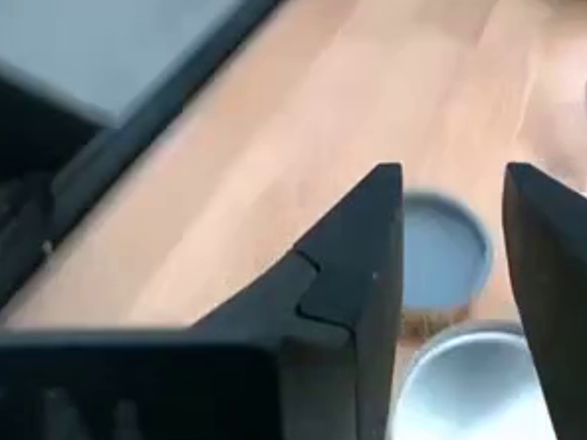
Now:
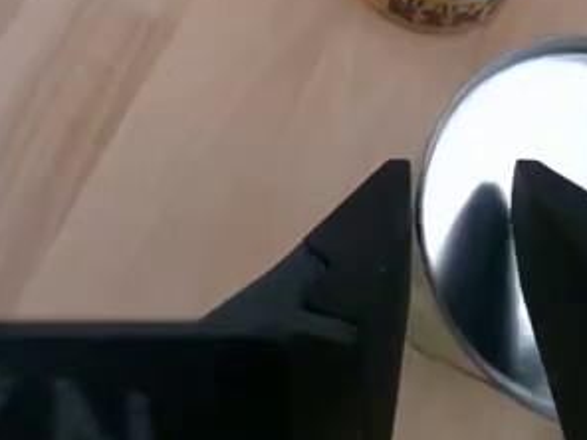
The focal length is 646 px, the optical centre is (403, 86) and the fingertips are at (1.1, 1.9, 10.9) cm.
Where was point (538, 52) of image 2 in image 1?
[482, 329]
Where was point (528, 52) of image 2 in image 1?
[476, 328]
